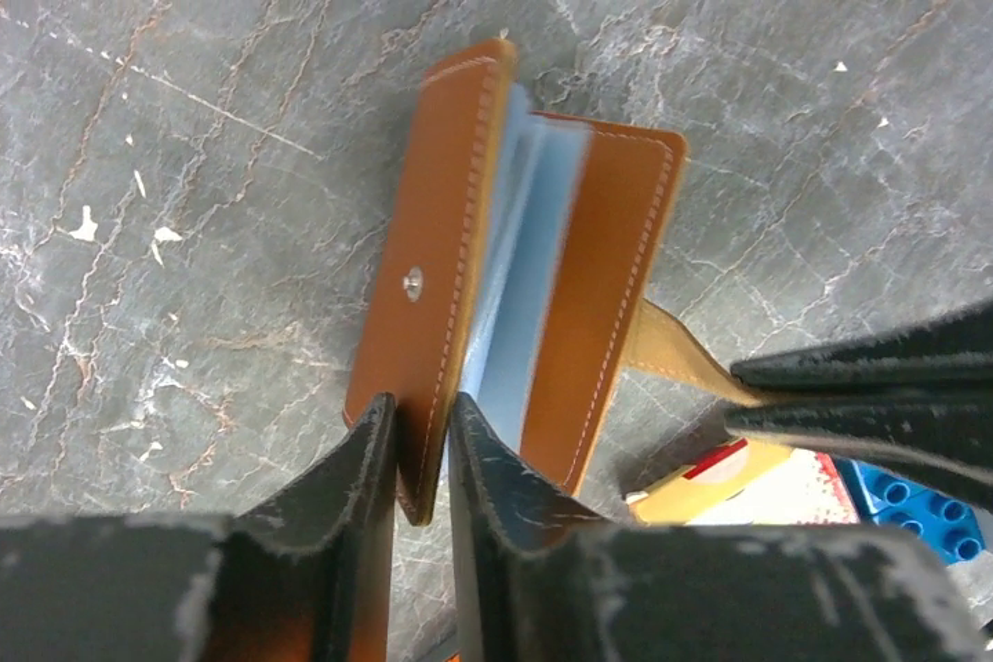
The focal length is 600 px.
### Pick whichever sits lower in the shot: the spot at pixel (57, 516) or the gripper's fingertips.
In the shot, the spot at pixel (57, 516) appears lower than the gripper's fingertips.

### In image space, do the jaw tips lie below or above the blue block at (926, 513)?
In the frame, the jaw tips are above the blue block at (926, 513).

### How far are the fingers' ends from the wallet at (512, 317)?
That's about 33 mm.

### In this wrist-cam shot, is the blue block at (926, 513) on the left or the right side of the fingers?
right

